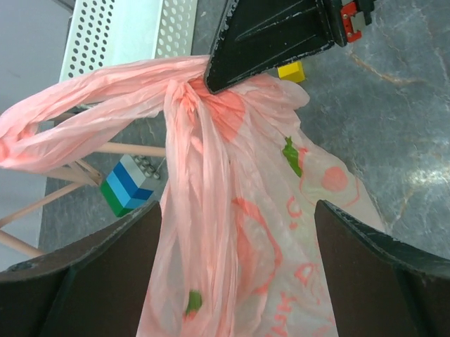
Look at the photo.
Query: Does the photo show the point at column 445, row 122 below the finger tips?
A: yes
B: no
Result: B: no
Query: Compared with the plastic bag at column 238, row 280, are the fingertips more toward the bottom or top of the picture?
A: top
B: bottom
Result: A: top
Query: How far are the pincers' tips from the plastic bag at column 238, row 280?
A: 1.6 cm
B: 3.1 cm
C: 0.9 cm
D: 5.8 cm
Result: D: 5.8 cm
